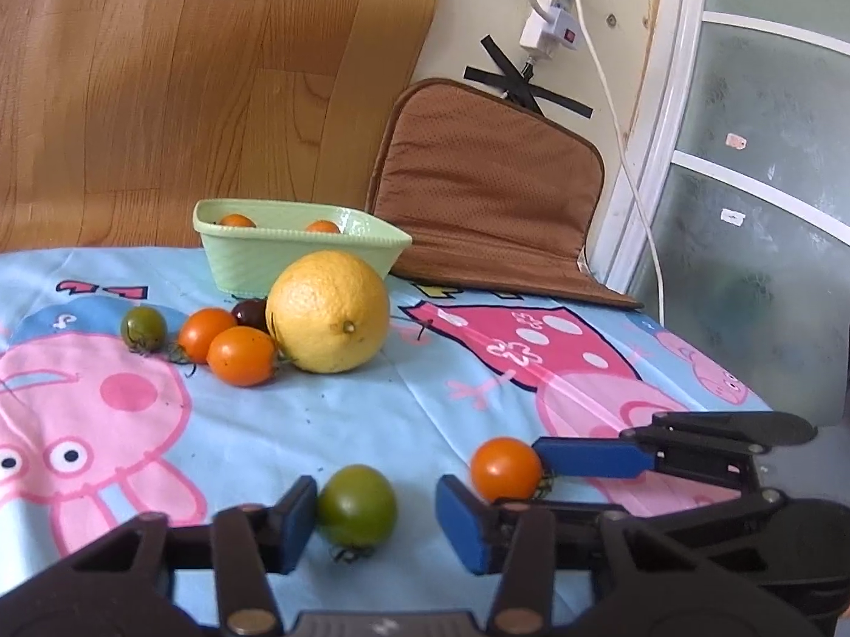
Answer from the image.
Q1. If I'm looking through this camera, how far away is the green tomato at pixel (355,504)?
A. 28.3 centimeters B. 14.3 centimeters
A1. B.

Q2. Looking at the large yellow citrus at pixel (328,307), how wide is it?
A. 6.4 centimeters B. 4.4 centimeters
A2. A.

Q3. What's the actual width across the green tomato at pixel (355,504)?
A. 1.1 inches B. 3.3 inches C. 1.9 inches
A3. A.

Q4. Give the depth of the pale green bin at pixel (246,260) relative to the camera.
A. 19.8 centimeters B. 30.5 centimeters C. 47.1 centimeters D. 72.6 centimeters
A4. B.

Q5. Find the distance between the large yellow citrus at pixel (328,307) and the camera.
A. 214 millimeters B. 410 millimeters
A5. A.

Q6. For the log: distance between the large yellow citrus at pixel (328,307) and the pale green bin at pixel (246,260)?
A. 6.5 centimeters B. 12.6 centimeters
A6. B.

